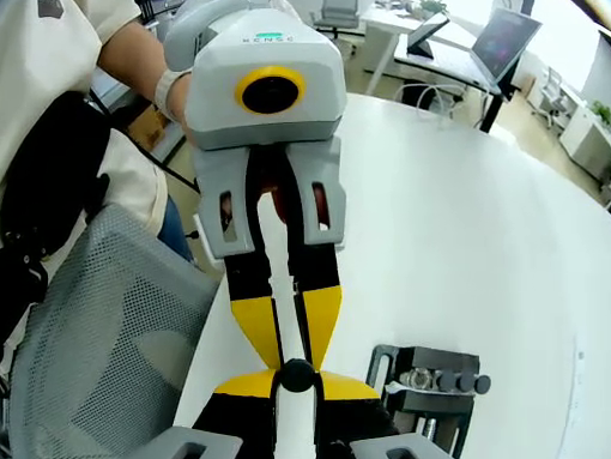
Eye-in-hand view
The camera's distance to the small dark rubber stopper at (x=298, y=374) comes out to 11 cm.
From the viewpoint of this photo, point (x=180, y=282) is 25 cm away.
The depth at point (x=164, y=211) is 24 cm.
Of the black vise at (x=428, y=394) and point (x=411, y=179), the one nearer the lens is the black vise at (x=428, y=394).
